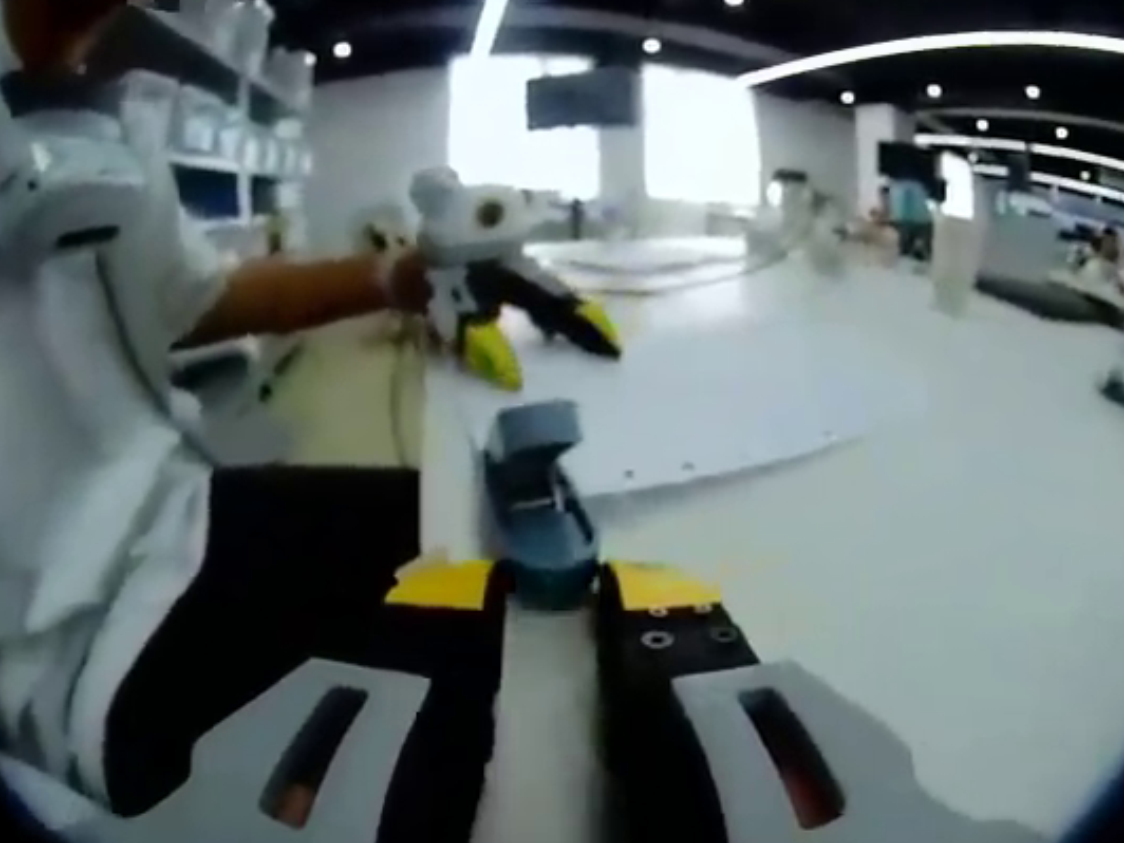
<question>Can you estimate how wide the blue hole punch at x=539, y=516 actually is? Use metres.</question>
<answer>The breadth of the blue hole punch at x=539, y=516 is about 0.026 metres.</answer>
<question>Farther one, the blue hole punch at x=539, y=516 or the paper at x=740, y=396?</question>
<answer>In terms of distance to the camera, between the blue hole punch at x=539, y=516 and the paper at x=740, y=396 the larger belongs to the paper.</answer>
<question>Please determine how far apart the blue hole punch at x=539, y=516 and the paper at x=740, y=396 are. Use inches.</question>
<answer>The blue hole punch at x=539, y=516 and the paper at x=740, y=396 are 6.5 inches apart.</answer>
